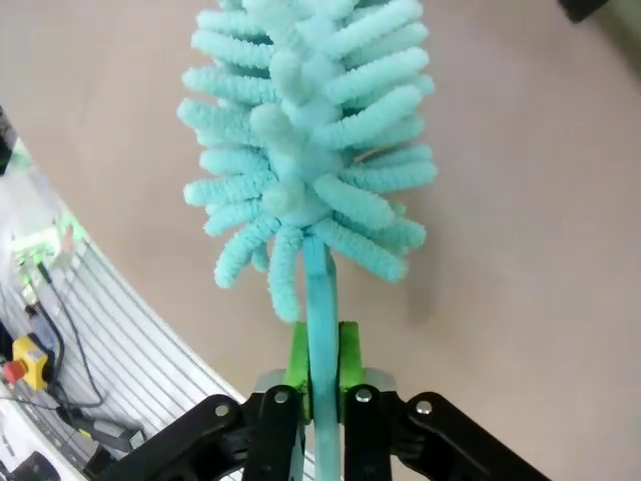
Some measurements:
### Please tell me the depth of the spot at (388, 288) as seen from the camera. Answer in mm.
The spot at (388, 288) sits 249 millimetres from the camera.

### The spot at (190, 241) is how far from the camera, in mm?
The camera's distance to the spot at (190, 241) comes out to 270 millimetres.

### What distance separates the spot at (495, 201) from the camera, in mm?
The distance between the lens and the spot at (495, 201) is 223 millimetres.

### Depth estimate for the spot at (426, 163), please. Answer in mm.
The spot at (426, 163) lies at roughly 98 millimetres from the camera.

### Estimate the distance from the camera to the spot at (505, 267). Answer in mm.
In camera coordinates, the spot at (505, 267) has a depth of 231 millimetres.

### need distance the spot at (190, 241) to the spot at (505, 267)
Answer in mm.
distance from the spot at (190, 241) to the spot at (505, 267) is roughly 234 millimetres

